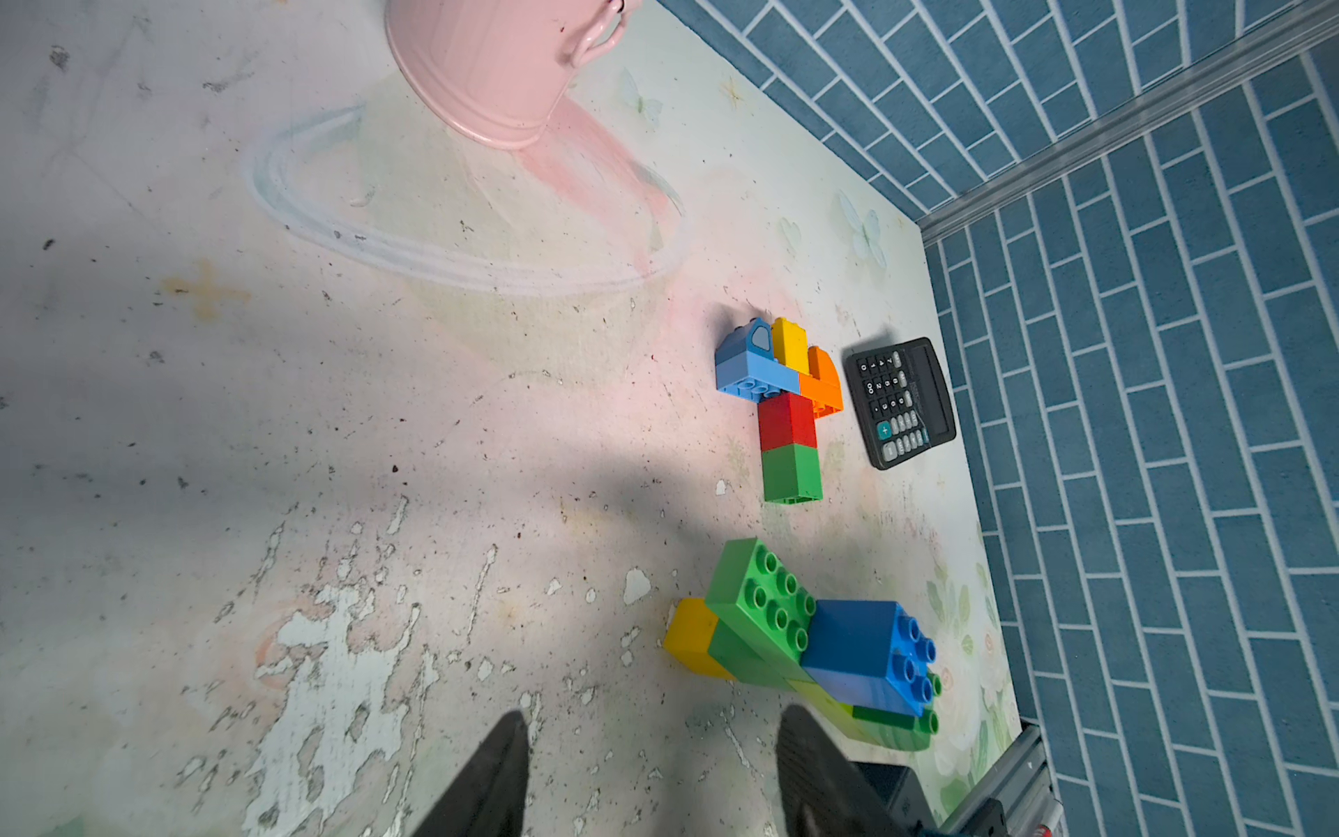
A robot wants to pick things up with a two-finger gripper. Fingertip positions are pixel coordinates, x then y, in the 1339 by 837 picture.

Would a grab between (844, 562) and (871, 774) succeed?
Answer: Yes

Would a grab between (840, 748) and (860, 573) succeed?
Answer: Yes

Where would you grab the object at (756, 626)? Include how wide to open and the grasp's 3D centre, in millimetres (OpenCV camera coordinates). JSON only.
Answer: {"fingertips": [[842, 739], [868, 594]], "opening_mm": 64, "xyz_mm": [93, 91, 214]}

